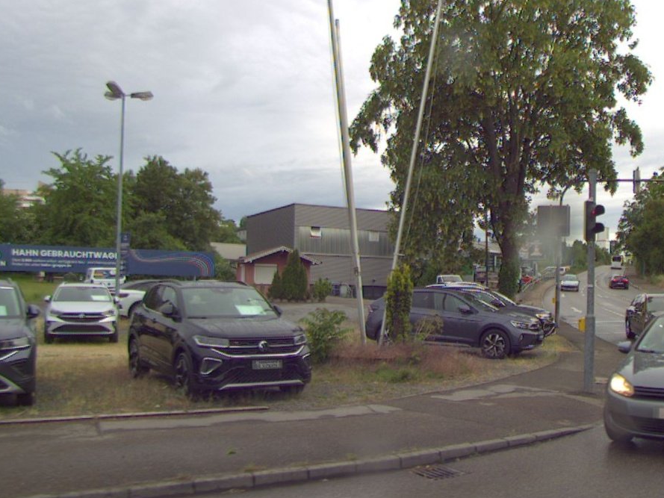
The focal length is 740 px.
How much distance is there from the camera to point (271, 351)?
381 inches

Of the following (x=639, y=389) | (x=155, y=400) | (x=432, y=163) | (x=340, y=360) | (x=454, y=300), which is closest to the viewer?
(x=639, y=389)

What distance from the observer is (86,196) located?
71509 millimetres

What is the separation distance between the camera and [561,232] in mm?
26943

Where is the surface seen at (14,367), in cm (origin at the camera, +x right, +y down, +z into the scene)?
(-379, 138, 913)

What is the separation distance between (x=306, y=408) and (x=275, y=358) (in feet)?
3.42

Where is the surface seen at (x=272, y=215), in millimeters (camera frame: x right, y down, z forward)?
(-5587, -3074, 72074)

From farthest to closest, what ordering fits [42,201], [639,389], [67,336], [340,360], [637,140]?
[42,201] > [637,140] > [67,336] > [340,360] > [639,389]

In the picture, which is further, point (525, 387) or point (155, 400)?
point (525, 387)

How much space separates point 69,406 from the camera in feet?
28.8

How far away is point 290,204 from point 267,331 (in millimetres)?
57903

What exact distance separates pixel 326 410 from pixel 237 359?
1422 millimetres

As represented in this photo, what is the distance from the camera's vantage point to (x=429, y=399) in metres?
9.61

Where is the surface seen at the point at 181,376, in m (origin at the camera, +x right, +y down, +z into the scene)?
(-1.95, 1.62, 9.75)

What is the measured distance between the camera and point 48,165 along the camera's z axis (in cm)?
7212

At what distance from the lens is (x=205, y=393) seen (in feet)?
31.6

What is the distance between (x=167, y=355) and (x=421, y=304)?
25.5 feet

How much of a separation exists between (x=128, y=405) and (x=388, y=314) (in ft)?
20.6

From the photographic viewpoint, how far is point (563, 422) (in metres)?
8.63

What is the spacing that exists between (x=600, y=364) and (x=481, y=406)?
5.70m

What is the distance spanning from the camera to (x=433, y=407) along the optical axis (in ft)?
29.6

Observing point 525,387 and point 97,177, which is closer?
point 525,387

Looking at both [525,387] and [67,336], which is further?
[67,336]
